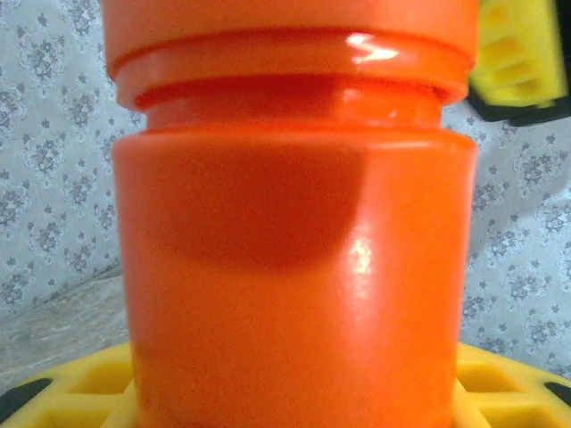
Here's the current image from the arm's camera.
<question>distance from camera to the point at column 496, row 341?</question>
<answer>Approx. 623 millimetres.</answer>
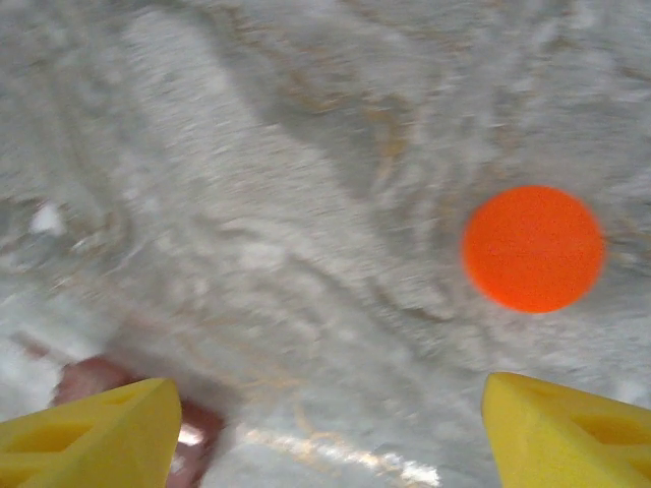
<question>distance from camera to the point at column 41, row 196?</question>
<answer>Approx. 229 millimetres.</answer>
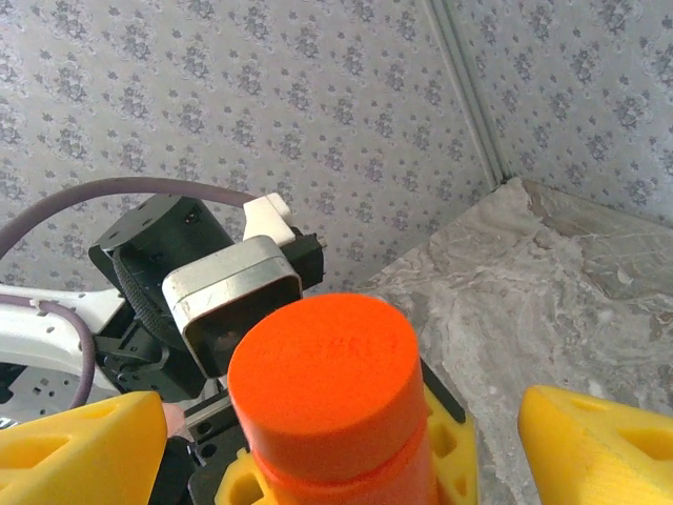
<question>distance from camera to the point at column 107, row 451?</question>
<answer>Approx. 72 millimetres.</answer>
